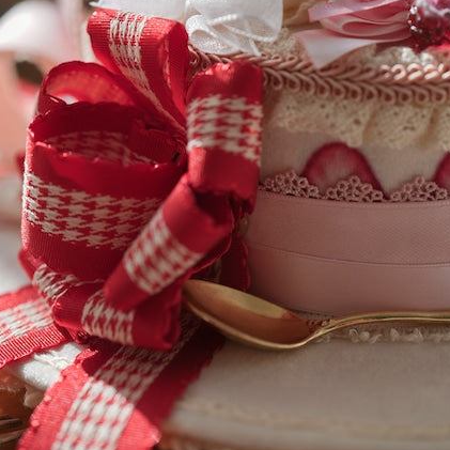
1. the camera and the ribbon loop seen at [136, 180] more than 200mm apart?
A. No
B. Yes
B
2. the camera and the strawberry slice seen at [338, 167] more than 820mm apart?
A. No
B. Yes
A
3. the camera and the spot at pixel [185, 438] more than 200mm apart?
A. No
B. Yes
B
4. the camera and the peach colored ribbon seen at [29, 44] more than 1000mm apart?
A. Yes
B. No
B
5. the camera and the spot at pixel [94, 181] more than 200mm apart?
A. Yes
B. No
A
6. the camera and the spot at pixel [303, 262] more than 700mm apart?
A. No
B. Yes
A
